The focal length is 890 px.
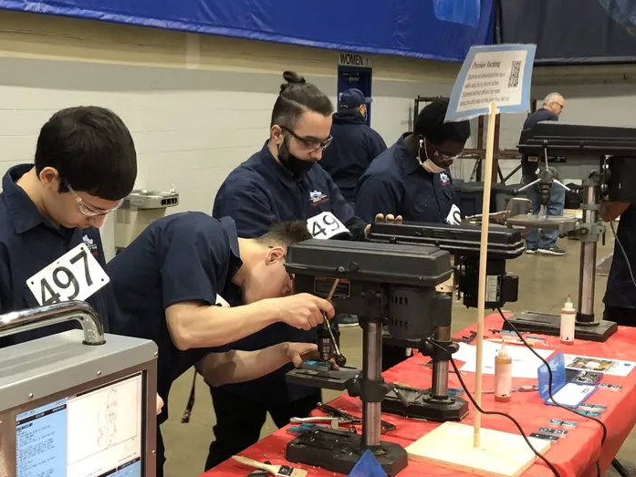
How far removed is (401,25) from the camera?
8808 mm

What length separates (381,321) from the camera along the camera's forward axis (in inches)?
64.5

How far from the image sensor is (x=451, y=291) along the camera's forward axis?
6.42ft

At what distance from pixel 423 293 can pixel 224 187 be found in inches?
48.2

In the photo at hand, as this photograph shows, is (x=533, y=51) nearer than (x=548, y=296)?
Yes

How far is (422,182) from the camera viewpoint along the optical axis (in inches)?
127

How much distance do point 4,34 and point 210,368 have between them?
12.0ft

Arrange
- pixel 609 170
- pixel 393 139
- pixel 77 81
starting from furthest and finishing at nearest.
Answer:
pixel 393 139
pixel 77 81
pixel 609 170

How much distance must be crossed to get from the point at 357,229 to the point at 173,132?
385 centimetres

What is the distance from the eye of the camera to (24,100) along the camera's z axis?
5.13 meters

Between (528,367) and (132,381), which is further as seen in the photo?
(528,367)

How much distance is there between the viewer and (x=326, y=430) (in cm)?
179

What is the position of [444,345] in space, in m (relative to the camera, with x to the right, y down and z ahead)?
(0.25, 0.21, 1.80)

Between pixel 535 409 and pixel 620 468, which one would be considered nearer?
pixel 535 409

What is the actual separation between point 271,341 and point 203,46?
476 cm

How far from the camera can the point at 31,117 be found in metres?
5.20

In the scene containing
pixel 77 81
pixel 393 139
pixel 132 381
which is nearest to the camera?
pixel 132 381

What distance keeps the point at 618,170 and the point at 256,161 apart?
3.73ft

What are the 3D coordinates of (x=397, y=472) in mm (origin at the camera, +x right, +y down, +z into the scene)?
(148, 443, 1693)

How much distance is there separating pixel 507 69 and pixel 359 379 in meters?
0.71

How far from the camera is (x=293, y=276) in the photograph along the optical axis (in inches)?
67.5

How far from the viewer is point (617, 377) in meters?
2.40

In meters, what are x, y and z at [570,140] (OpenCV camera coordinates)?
(0.80, -0.31, 2.96)
